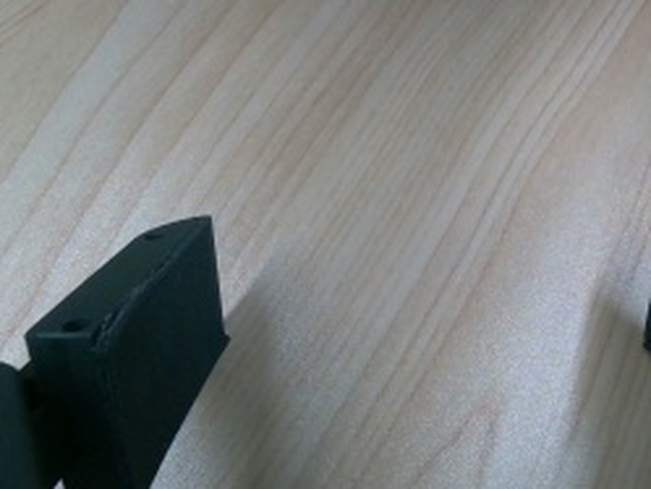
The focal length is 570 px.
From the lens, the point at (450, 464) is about 3.6 in away.
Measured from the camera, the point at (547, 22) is 5.2 in away.
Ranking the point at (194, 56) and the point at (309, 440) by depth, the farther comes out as the point at (194, 56).
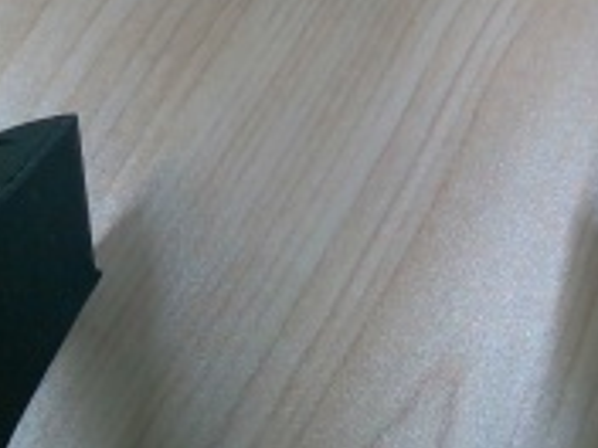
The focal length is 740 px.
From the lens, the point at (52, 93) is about 4.5 in away.
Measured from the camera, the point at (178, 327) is 3.9 in away.
